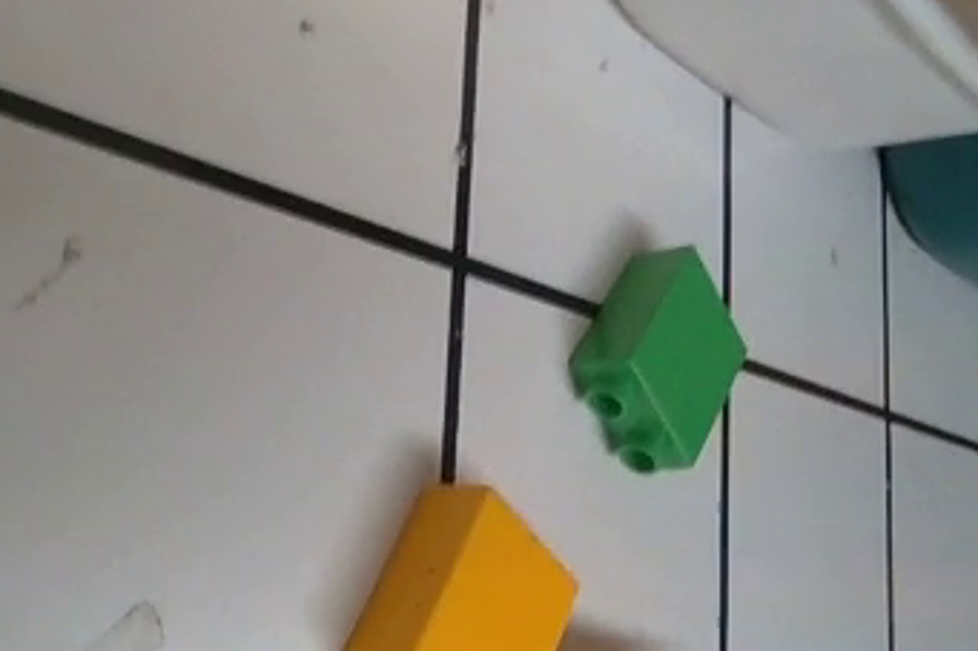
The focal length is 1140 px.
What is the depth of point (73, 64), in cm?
16.0
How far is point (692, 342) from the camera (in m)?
0.242
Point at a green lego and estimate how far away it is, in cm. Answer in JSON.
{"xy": [658, 357], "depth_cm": 23.2}
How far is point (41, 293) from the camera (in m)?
0.153
